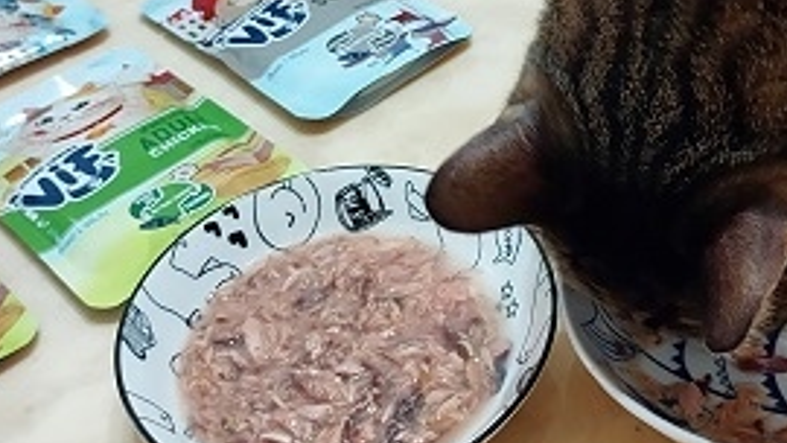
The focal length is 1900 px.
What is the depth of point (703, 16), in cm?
56.0
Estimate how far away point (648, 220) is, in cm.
55.5
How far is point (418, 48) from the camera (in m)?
0.778
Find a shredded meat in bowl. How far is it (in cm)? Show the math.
Pixel: (339, 362)
Endpoints: (185, 403), (496, 319)
Apparent size = √((496 − 185)² + (403 − 319)²) = 322 px
True size ≈ 10.7 cm
Distance from the camera = focal length × true size / apparent size = 1900 × 10.7 / 322 = 63.1 cm
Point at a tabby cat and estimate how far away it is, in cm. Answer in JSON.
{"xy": [762, 83], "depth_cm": 55.9}
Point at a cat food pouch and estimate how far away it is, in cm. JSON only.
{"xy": [109, 167], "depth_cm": 71.9}
